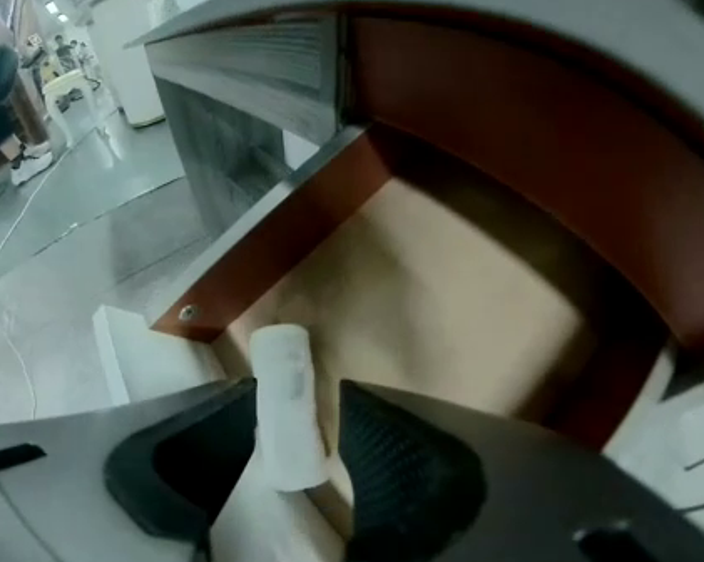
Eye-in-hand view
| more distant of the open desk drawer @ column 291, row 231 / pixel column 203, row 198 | pixel column 203, row 198 |
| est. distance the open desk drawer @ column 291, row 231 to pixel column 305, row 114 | 85 millimeters |
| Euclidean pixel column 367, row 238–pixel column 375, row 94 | 88 millimeters |
